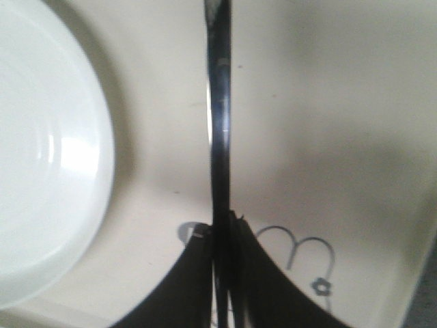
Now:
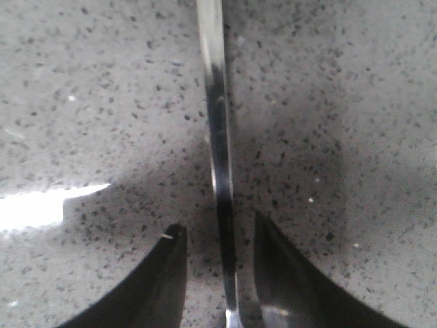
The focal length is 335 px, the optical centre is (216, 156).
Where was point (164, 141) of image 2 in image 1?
out of view
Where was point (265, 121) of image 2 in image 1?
out of view
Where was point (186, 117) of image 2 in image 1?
out of view
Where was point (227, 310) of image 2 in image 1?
out of view
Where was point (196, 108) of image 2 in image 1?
out of view
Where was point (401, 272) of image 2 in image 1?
out of view
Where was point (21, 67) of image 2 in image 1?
out of view
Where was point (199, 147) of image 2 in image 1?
out of view
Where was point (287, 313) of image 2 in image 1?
on the gripper
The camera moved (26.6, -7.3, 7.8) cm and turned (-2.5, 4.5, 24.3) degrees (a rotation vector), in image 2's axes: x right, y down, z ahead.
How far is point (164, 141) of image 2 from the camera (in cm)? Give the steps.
Match in image 1: out of view, so can't triangulate
Depth by eye ≈ 12.7 cm
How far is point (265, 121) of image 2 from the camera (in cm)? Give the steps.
Match in image 1: out of view, so can't triangulate
Depth by eye ≈ 13.0 cm
